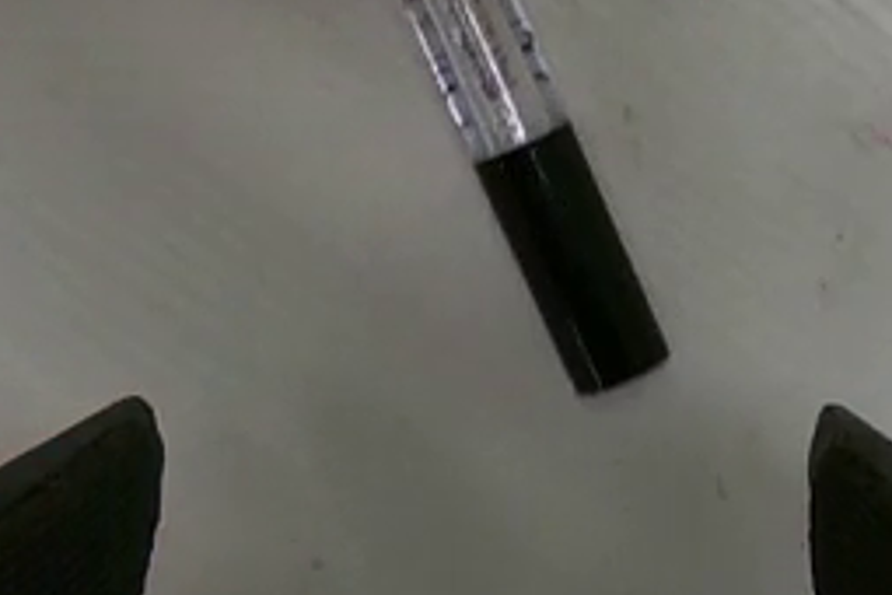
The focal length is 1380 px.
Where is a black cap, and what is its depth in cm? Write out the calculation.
Pixel: (547, 201)
Endpoints: (524, 148), (629, 381)
Size in pixels = √((629 − 524)² + (381 − 148)²) = 256 px
True size ≈ 3.4 cm
Depth = focal length × true size ÷ size in pixels = 1380 × 3.4 ÷ 256 = 18.3 cm
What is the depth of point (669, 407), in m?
0.191
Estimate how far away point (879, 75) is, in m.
0.181
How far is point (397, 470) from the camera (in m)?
0.195
